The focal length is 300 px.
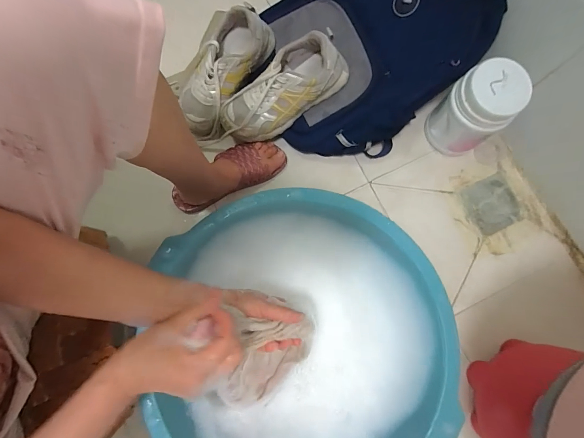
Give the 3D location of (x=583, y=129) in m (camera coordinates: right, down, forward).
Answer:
(0.489, -0.151, 0.509)

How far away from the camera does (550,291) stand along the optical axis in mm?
571

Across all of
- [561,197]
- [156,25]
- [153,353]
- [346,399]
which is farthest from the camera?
[561,197]

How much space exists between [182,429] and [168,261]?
21.1 cm

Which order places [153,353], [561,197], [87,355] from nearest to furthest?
[153,353]
[87,355]
[561,197]

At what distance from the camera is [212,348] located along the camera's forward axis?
276 millimetres

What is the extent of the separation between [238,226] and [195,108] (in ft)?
0.978

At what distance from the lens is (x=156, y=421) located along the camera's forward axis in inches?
14.32

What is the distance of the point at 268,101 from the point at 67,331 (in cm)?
46.3

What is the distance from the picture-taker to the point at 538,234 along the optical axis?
593 millimetres

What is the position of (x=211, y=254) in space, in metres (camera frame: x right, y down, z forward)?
(-0.110, 0.049, 0.417)

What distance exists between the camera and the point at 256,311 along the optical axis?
350 mm

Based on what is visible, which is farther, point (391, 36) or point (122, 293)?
point (391, 36)

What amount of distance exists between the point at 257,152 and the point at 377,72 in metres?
0.272

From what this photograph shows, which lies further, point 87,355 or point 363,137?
point 363,137

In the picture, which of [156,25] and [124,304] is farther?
[124,304]

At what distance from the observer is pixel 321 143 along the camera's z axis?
0.588 meters

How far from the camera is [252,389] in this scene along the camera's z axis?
0.432 metres

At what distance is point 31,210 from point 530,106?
2.338ft

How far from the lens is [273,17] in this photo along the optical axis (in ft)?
2.078

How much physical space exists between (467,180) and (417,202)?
0.373 feet

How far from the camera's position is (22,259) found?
25.6cm

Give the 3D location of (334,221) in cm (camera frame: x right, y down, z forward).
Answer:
(5.7, 0.3, 40.9)
